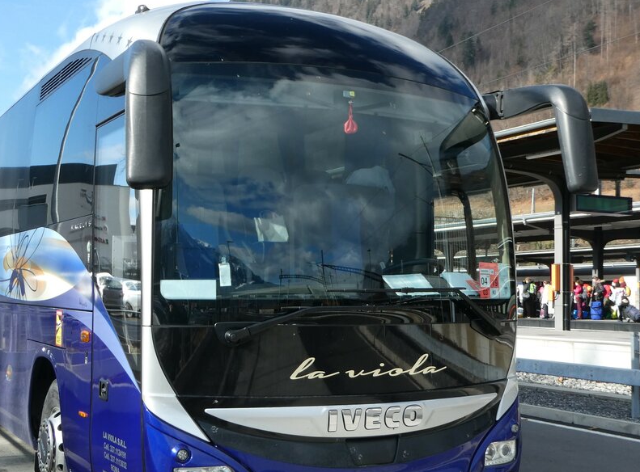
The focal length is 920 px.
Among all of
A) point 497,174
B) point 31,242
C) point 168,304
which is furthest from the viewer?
point 31,242

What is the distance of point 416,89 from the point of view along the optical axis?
5.61 metres

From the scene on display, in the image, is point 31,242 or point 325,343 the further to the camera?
point 31,242

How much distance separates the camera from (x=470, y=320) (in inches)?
211

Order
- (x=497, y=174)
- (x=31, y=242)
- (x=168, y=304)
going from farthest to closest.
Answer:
1. (x=31, y=242)
2. (x=497, y=174)
3. (x=168, y=304)

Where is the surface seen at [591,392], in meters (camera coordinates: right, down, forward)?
(4.01, 2.32, 13.73)

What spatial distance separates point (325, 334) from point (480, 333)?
1.06 m

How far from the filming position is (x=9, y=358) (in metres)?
7.63

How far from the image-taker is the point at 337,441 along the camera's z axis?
4875 millimetres

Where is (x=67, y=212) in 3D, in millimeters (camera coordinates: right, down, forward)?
(-1716, -157, 6163)

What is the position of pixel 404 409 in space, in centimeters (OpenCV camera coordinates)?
(46, 95, 505)

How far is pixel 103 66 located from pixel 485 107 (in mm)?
2490

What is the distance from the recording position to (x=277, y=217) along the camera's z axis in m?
4.93

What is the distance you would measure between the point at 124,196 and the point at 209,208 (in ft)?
1.92

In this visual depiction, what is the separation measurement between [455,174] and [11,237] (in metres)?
4.12

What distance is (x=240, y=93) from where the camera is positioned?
5.11m

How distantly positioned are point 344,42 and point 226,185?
4.34 ft

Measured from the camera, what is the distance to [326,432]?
15.9 ft

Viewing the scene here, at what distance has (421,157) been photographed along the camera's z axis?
5.47 meters

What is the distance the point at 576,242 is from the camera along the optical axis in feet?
255

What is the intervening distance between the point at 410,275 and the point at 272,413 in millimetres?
1138

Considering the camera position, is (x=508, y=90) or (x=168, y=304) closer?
(x=168, y=304)

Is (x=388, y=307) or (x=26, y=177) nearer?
(x=388, y=307)
